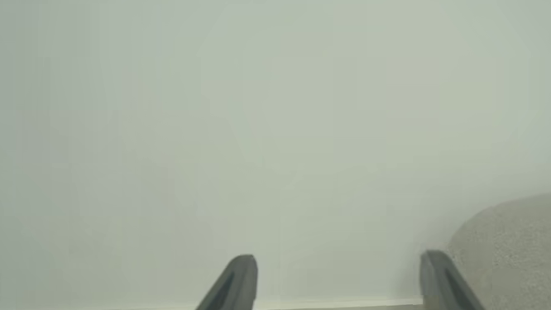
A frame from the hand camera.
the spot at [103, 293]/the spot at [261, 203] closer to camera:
spot at [261, 203]
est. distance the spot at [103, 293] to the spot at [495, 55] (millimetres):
731
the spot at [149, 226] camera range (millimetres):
666
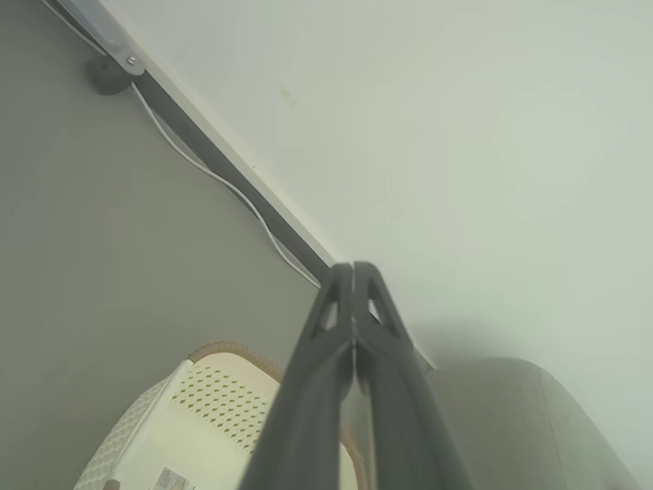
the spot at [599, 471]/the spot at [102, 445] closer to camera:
spot at [102, 445]
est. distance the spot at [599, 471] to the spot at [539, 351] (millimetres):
302
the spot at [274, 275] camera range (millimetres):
781
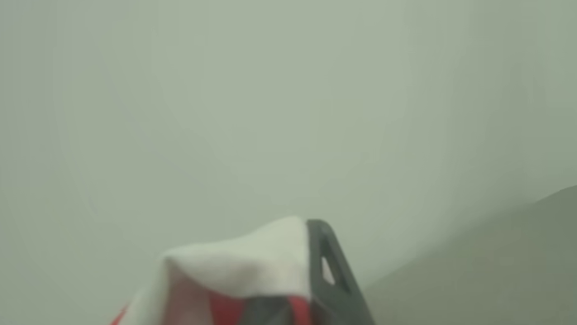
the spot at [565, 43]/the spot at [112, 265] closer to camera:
spot at [112, 265]
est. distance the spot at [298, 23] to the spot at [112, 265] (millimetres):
474
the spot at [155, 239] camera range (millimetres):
583
